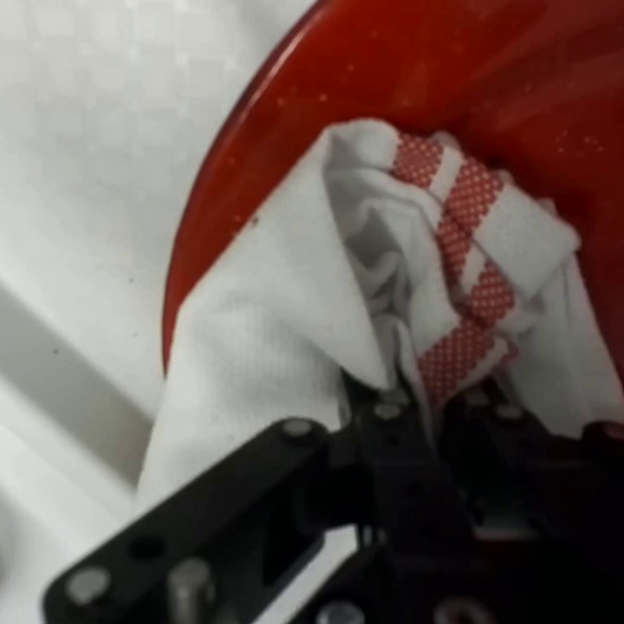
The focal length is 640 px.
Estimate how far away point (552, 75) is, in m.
0.144
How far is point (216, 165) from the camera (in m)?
0.145
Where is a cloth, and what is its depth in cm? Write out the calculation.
Pixel: (396, 271)
Endpoints: (177, 325), (573, 259)
Apparent size = sqrt((573 - 177)^2 + (325 - 259)^2) = 401 px
True size: about 9.6 cm
Depth = focal length * true size / apparent size = 640 * 9.6 / 401 = 15.3 cm
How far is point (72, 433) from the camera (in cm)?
18.8
